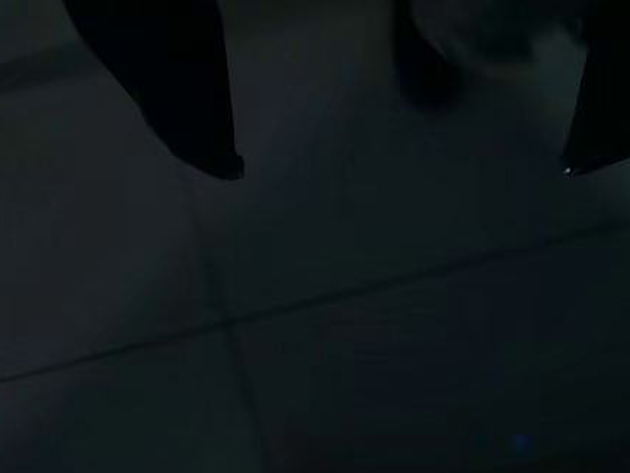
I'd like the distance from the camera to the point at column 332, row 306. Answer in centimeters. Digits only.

72.9

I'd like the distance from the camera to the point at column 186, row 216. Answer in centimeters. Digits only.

72.0

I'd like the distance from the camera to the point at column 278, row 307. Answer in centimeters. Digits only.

73.2

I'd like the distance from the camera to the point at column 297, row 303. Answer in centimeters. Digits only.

73.0

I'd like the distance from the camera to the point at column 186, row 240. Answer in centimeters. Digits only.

72.7

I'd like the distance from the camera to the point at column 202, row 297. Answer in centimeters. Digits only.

73.9

